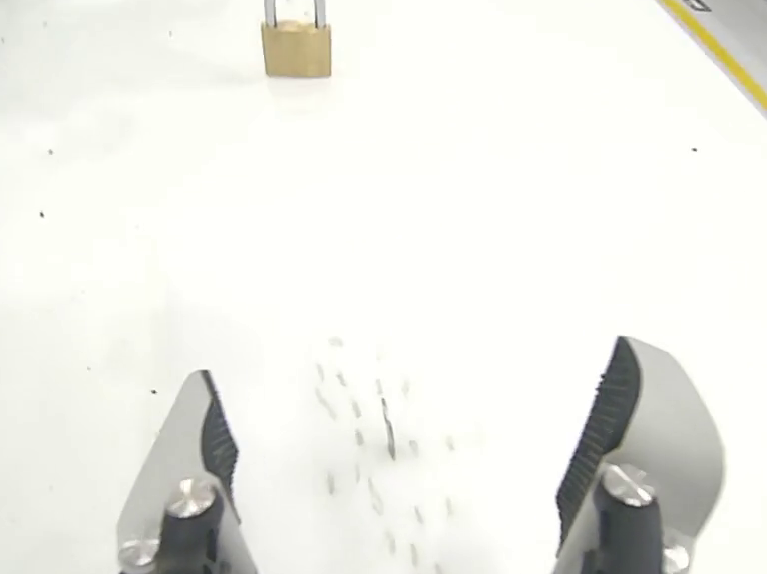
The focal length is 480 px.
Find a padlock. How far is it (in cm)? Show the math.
Location: (294, 47)
Endpoints: (261, 24), (329, 24)
Span in the image = 329 − 261 = 68 px
Real span ≈ 4.3 cm
Depth = focal length × real span ÷ span in the image = 480 × 4.3 ÷ 68 = 30.4 cm
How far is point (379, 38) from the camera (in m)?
0.36
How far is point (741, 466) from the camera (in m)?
0.23
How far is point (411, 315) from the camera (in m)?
0.25
